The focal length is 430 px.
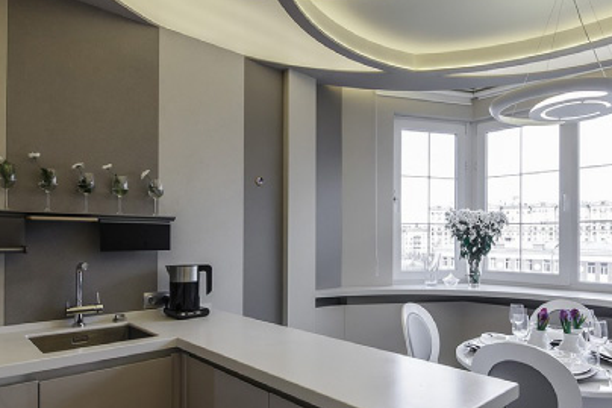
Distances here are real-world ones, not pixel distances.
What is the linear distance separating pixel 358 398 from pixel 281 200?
2.22 metres

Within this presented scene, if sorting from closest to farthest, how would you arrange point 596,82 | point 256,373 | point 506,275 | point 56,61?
point 256,373, point 596,82, point 56,61, point 506,275

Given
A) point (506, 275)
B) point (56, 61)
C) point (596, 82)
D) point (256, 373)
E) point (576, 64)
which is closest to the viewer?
point (256, 373)

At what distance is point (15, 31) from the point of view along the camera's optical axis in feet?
7.49

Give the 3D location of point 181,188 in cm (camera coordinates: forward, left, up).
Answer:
(271, 71, 7)

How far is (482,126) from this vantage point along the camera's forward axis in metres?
3.91

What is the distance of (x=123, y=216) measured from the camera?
2371 millimetres

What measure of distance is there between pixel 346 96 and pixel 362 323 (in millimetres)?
1902

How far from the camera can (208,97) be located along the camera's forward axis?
2.85m

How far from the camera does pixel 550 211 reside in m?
3.40

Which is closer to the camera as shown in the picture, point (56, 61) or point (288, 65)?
point (56, 61)

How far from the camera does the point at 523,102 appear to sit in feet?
6.92

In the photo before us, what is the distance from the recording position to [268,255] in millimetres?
3109

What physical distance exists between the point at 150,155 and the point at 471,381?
2.12 metres

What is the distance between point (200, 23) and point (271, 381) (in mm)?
2125

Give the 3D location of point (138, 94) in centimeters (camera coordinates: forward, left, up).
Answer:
(260, 90, 59)

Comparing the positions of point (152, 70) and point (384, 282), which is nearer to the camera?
point (152, 70)

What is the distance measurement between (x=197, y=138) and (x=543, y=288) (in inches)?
114

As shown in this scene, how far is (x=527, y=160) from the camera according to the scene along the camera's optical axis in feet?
11.8

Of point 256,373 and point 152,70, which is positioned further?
point 152,70

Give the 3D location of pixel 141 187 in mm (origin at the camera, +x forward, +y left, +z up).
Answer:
(2576, 890, 73)

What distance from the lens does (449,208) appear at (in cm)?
389

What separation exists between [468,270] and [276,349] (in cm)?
254
